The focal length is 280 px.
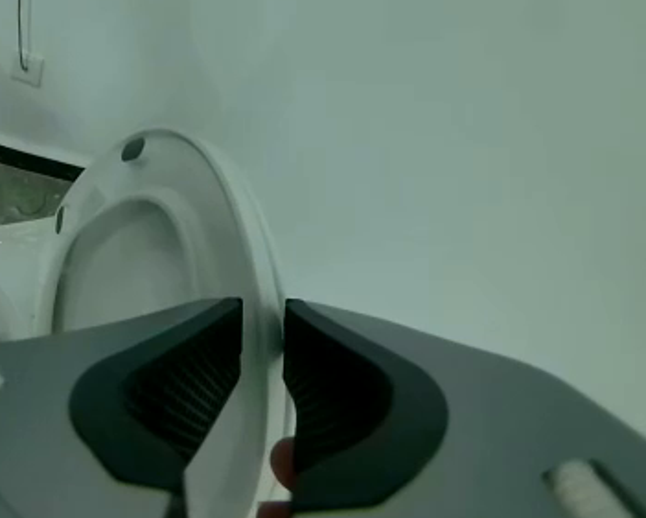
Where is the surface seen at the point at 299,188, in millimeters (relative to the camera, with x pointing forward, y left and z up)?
(489, 41, 124)

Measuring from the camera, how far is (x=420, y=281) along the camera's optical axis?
1.121ft

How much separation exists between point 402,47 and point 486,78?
0.148 meters

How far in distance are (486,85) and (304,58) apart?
0.393 m

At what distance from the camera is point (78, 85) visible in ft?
1.481

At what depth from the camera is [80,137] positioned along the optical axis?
589 mm

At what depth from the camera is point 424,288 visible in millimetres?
339

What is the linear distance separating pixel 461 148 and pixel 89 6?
0.783m

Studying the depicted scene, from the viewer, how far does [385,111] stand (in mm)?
368

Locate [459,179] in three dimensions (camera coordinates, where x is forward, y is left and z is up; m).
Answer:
(0.308, -0.160, 0.083)

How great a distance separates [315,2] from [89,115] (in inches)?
27.79

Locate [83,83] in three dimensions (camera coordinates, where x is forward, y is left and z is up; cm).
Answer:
(45.5, 62.1, 42.0)

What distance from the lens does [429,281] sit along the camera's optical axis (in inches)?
13.17

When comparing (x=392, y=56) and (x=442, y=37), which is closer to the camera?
(x=442, y=37)

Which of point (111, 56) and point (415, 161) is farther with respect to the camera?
point (111, 56)

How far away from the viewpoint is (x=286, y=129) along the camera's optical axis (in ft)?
1.701

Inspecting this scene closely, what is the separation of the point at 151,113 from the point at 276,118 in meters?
0.420

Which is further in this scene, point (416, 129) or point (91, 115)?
point (91, 115)

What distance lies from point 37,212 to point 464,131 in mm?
1090

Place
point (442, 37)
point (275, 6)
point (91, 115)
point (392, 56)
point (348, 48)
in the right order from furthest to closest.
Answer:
1. point (91, 115)
2. point (275, 6)
3. point (348, 48)
4. point (392, 56)
5. point (442, 37)

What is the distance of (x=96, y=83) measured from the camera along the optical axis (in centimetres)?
47.2

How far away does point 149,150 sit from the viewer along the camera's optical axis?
16.4cm

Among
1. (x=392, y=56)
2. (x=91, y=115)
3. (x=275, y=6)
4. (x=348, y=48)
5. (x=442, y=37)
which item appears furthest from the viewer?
(x=91, y=115)
